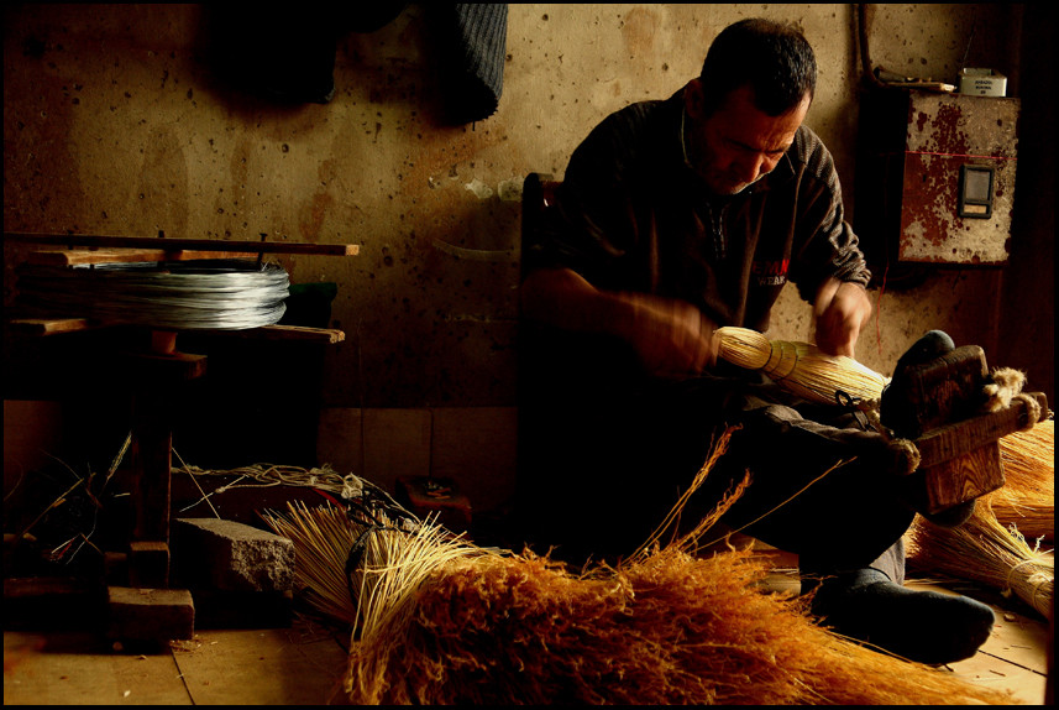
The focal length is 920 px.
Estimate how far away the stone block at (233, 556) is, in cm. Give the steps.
Edges: (174, 551), (295, 561)
Actual size ≈ 31.1 cm
Size in pixels = sqrt((295 - 174)^2 + (561 - 551)^2) = 121 px
Depth = focal length * actual size / size in pixels = 920 * 31.1 / 121 = 236.5 cm
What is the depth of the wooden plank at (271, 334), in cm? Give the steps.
Edges: (213, 333), (342, 341)
Actual size ≈ 34.1 cm
Size in pixels = sqrt((342 - 213)^2 + (341 - 333)^2) = 129 px
Depth = focal length * actual size / size in pixels = 920 * 34.1 / 129 = 243.2 cm
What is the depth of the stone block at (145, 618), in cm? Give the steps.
Edges: (106, 613), (195, 617)
Actual size ≈ 20.6 cm
Size in pixels = sqrt((195 - 106)^2 + (617 - 613)^2) = 89 px
Depth = focal length * actual size / size in pixels = 920 * 20.6 / 89 = 212.9 cm
